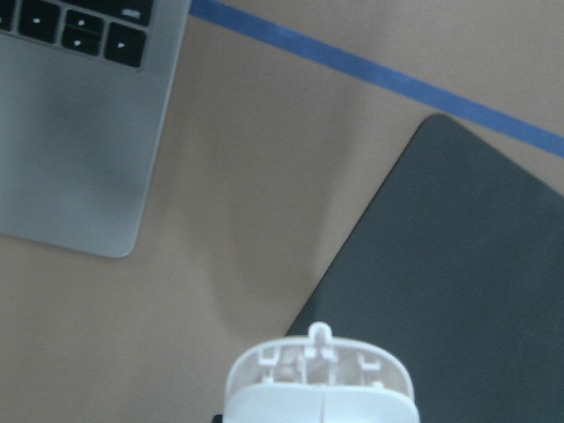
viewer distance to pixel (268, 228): 217mm
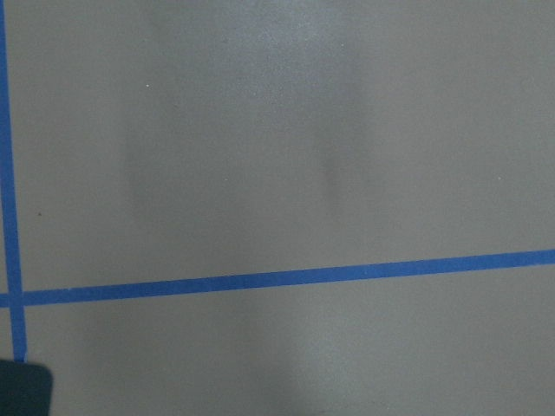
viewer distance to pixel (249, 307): 279mm
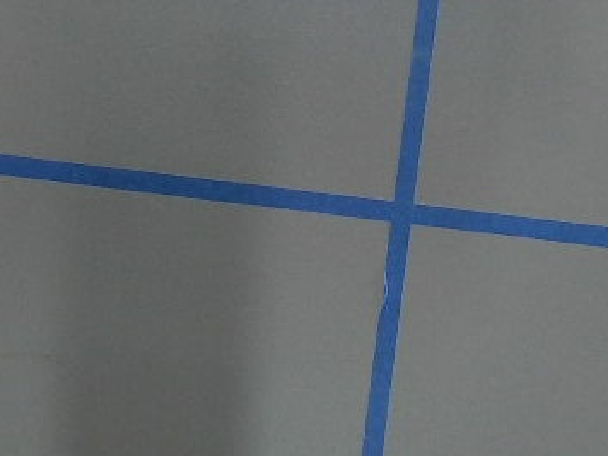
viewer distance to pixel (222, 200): 388mm
